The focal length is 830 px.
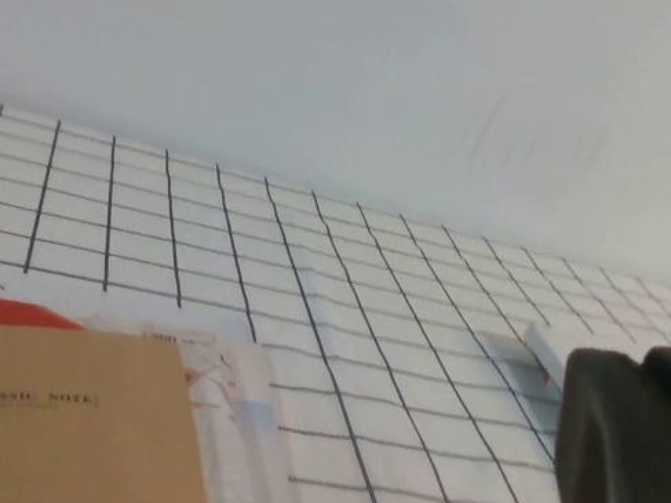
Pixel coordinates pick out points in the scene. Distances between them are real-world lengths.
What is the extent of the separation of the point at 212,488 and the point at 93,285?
0.197m

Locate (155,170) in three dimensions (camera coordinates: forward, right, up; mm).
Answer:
(714, -155, 70)

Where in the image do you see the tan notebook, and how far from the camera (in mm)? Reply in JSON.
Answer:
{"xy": [31, 444], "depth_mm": 333}

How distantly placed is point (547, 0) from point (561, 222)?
9.24 inches

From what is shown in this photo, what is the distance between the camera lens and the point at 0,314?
411 mm

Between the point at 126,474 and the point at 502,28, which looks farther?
the point at 502,28

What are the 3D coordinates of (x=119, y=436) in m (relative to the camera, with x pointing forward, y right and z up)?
(0.353, -0.091, -0.078)

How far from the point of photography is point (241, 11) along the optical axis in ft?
2.335

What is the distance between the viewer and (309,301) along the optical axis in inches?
23.73

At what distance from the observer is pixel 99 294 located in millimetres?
510

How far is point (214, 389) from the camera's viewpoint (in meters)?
0.425

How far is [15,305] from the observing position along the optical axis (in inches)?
16.76

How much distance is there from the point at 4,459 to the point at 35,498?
22mm

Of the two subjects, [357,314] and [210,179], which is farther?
[210,179]

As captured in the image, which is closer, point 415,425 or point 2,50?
point 415,425

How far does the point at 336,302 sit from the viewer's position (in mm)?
617

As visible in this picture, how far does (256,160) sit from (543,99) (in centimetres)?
27.8

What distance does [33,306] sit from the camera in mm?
430
